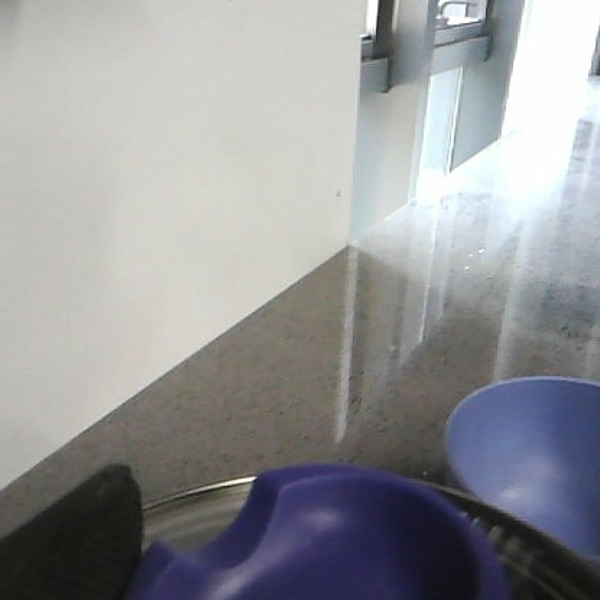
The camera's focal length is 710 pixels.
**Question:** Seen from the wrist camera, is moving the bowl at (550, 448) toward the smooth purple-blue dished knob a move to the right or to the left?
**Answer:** left

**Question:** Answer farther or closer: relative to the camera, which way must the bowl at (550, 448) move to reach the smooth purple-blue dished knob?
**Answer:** closer

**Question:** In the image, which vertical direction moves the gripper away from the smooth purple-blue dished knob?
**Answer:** up

